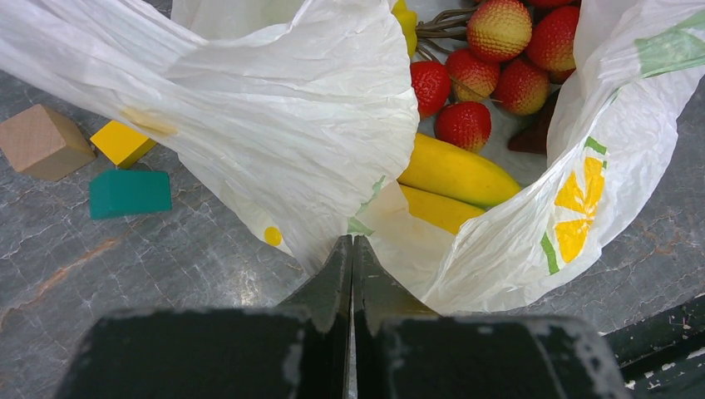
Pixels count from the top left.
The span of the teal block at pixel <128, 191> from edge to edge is 2.7 centimeters.
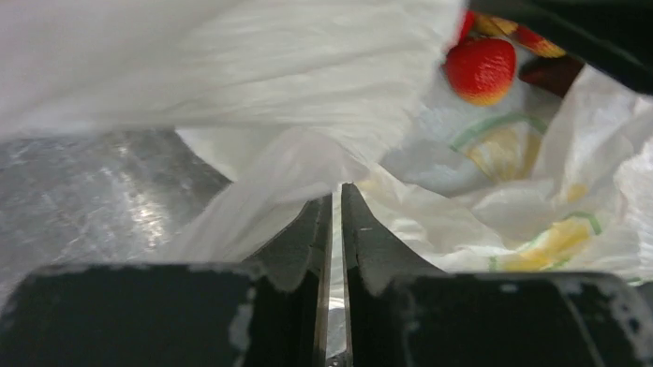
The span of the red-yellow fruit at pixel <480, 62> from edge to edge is 3.6 centimeters.
